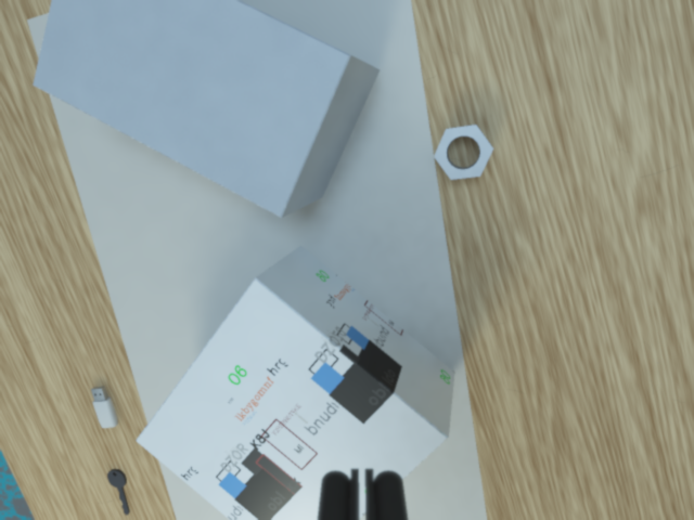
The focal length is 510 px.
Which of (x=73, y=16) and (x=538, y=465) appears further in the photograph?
(x=538, y=465)

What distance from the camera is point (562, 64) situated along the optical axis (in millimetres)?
315

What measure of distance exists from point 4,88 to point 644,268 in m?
0.50

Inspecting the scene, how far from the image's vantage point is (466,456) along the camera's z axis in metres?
0.40

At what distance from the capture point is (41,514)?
535mm

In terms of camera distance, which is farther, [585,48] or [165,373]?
[165,373]

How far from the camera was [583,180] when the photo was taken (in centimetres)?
32.9

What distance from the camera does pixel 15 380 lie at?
0.49m

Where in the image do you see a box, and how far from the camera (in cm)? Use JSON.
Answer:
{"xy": [299, 398], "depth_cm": 32.1}

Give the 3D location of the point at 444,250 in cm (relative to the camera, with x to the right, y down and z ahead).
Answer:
(6.8, -0.6, 36.2)

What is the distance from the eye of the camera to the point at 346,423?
31.7cm

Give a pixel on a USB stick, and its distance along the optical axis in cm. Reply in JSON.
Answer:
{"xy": [104, 407], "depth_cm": 46.5}

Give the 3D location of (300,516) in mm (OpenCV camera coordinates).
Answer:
(-31, 172, 345)

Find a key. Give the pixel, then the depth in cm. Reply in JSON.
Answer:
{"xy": [119, 483], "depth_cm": 49.3}

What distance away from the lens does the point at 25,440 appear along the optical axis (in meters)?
0.51

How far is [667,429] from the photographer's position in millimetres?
357

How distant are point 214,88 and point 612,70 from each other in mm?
235

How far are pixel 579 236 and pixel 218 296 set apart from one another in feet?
0.89

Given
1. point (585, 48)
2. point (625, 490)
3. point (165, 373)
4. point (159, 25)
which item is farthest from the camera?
point (165, 373)

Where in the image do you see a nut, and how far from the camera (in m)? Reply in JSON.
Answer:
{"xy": [463, 170], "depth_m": 0.329}

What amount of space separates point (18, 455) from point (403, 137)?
1.627 feet
